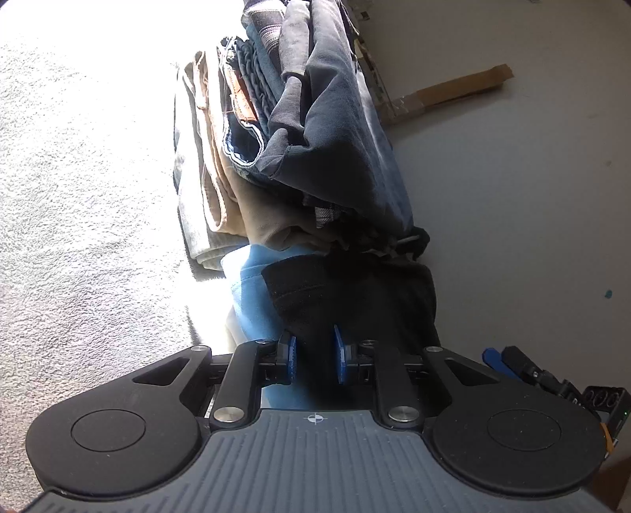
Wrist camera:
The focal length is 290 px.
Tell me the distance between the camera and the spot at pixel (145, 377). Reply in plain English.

Measured from the camera, the spot at pixel (145, 377) is 7.3 centimeters away.

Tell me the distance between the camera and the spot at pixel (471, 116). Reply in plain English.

Measured from the camera, the spot at pixel (471, 116) is 117.9 centimeters away.

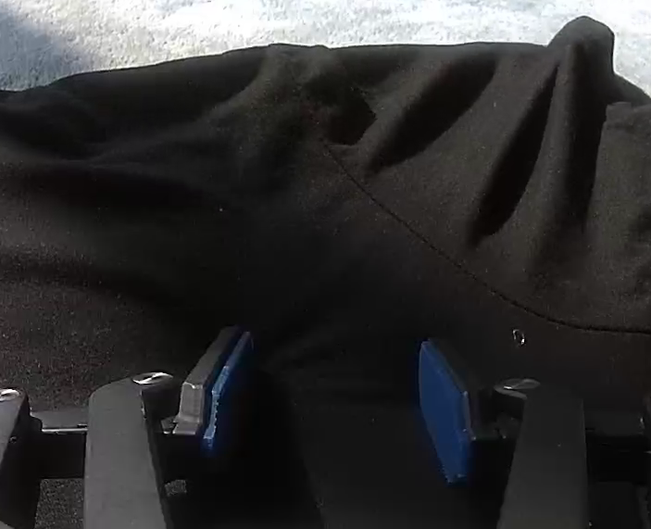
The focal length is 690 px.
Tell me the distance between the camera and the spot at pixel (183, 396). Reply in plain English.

Measured from the camera, the spot at pixel (183, 396) is 11.0 centimeters away.

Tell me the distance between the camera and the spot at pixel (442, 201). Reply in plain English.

Measured from the camera, the spot at pixel (442, 201) is 20.8 centimeters away.

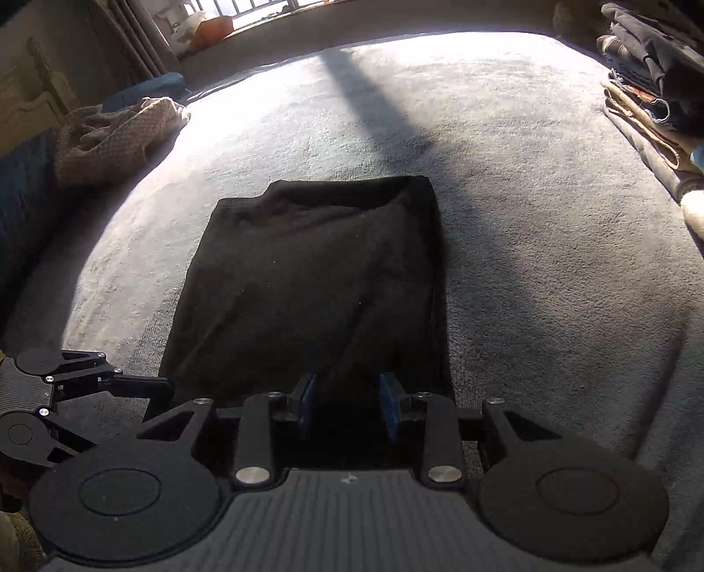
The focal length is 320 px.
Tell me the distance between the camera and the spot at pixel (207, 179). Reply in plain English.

Measured from the camera, the spot at pixel (207, 179) is 41.6 centimeters away.

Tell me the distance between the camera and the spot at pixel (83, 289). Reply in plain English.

Measured from the camera, the spot at pixel (83, 289) is 37.0 centimeters away.

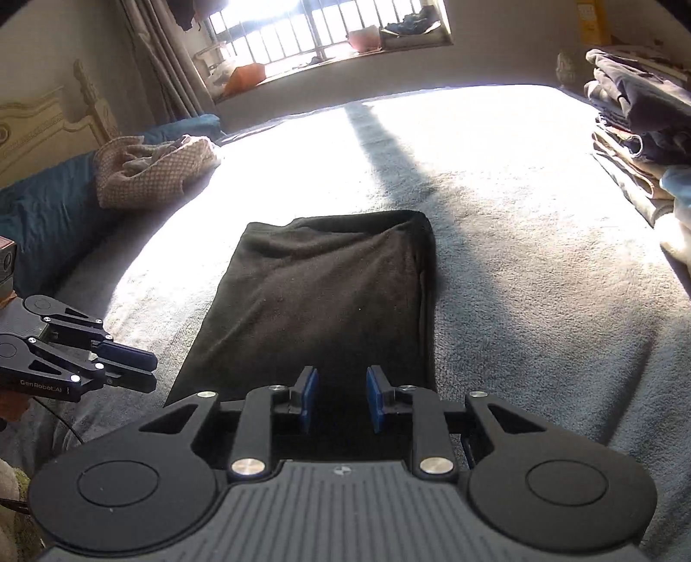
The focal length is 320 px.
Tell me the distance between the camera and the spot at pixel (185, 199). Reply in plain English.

Measured from the camera, the spot at pixel (185, 199) is 67.3 centimeters away.

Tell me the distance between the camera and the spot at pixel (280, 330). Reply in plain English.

Measured from the camera, the spot at pixel (280, 330) is 27.6 centimeters away.

